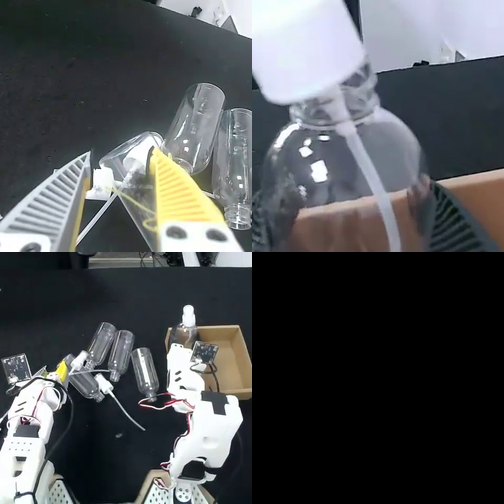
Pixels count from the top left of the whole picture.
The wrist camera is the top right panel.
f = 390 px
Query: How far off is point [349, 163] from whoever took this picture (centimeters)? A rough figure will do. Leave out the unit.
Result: 10
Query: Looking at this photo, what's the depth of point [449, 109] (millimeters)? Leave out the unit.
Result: 264
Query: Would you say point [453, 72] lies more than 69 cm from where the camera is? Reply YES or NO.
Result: NO.
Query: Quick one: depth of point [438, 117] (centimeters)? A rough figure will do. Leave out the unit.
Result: 26
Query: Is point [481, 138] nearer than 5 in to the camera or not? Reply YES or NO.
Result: NO.
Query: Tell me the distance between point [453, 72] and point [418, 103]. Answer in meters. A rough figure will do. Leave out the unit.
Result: 0.05
